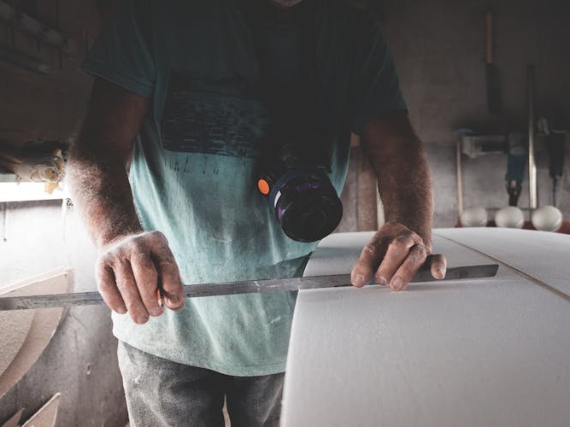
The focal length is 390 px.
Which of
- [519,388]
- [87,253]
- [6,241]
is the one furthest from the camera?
[87,253]

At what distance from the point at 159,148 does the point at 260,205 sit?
30 centimetres

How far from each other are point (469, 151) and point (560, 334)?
2928 millimetres

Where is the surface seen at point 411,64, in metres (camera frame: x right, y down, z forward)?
(1.10, -1.30, 3.39)

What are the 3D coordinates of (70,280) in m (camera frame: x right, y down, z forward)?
(-0.94, 0.29, 1.74)

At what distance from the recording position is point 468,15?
3.30 m

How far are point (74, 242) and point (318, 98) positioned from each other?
4.47 feet

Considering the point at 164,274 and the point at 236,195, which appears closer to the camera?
the point at 164,274

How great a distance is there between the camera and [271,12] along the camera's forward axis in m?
1.04

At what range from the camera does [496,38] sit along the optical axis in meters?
3.28

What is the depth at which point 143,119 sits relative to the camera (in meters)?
1.02

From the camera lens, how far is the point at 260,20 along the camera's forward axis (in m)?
1.02

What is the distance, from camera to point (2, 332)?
128 cm

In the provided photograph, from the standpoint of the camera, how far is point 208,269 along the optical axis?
3.41 feet

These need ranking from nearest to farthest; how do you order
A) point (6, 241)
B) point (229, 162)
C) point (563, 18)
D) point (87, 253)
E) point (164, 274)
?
point (164, 274) → point (229, 162) → point (6, 241) → point (87, 253) → point (563, 18)

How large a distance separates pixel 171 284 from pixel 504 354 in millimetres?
481

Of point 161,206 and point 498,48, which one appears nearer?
point 161,206

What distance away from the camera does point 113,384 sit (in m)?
2.21

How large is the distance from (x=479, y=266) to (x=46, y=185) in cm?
127

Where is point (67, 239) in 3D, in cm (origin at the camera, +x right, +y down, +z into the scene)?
(-96, 12, 176)

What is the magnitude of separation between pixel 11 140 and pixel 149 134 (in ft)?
2.14

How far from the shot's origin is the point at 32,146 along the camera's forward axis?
1233 millimetres

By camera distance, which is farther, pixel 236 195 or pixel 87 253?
pixel 87 253
